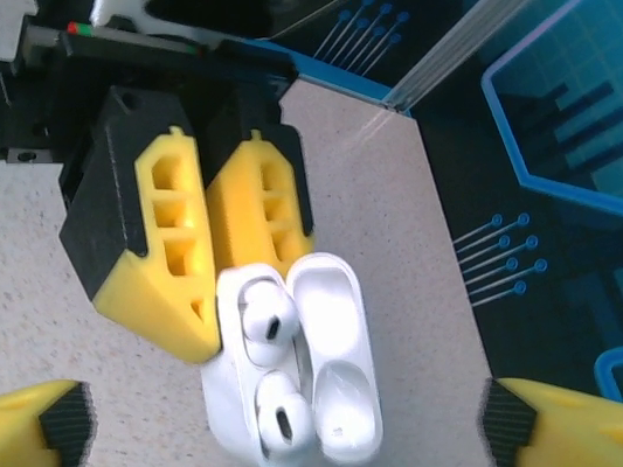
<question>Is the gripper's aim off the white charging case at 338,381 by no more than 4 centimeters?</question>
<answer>Yes.</answer>
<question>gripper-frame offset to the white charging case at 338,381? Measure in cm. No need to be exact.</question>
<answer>2 right, 2 down, 3 forward</answer>
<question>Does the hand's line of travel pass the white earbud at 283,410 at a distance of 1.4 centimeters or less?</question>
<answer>No.</answer>
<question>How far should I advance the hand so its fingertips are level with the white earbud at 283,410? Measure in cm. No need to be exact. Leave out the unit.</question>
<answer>2</answer>
